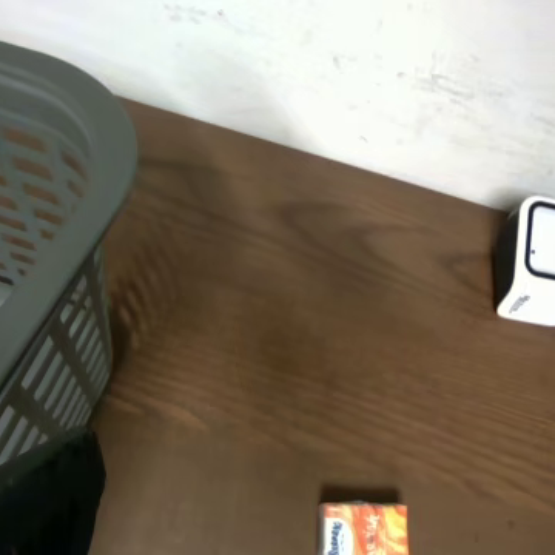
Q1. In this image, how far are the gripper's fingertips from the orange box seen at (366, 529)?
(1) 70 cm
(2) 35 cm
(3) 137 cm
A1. 2

